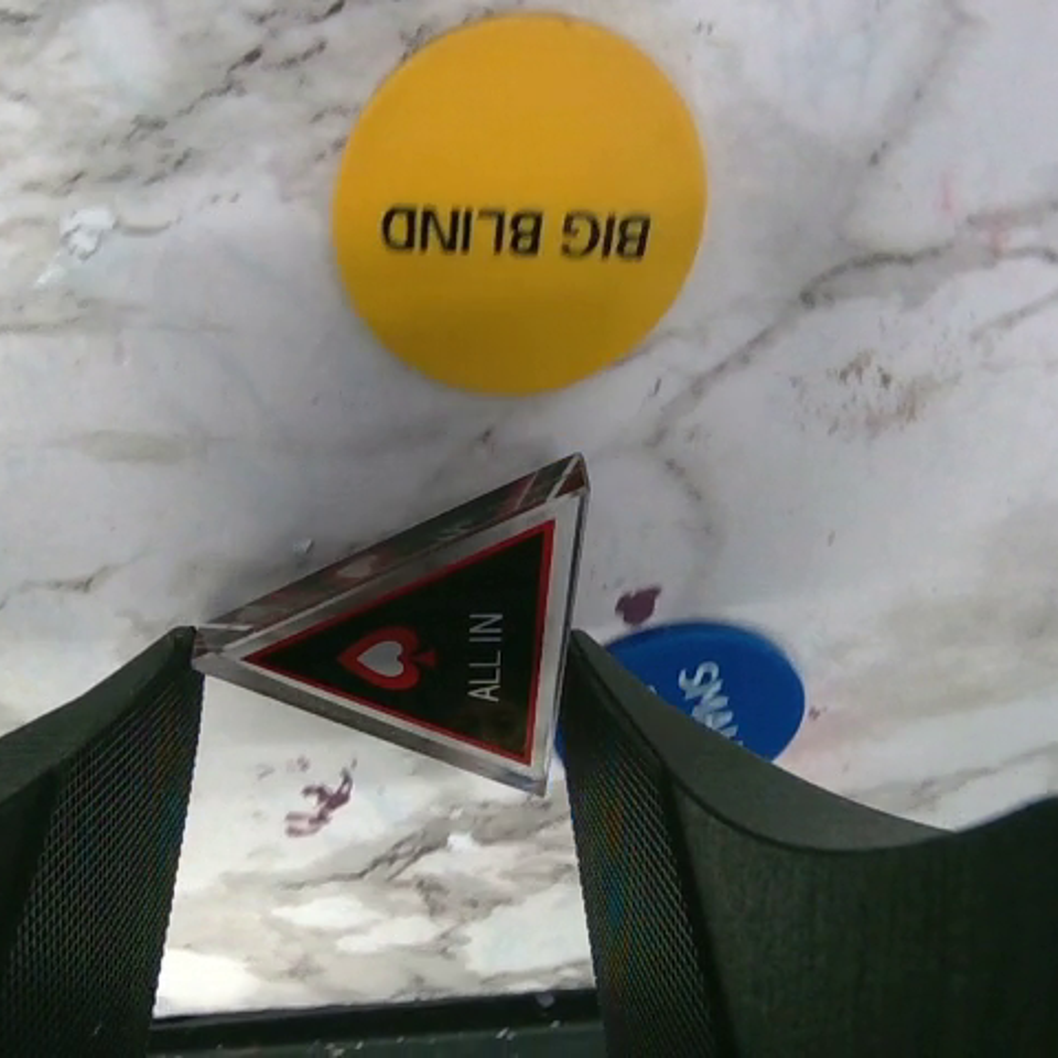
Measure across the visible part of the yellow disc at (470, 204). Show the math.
True size ≈ 4.7 cm
Endpoints: (336, 204), (704, 204)
Size in the image = 704 - 336 = 368 px
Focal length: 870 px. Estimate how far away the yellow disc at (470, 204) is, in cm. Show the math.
Distance from the camera = focal length · true size / size in the image = 870 · 4.7 / 368 = 11.1 cm
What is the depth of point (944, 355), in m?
0.13
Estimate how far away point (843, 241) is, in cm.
11.6
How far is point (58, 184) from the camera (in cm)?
11.0
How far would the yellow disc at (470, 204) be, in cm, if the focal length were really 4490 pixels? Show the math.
Distance from the camera = focal length · true size / size in the image = 4490 · 4.7 / 368 = 57.3 cm
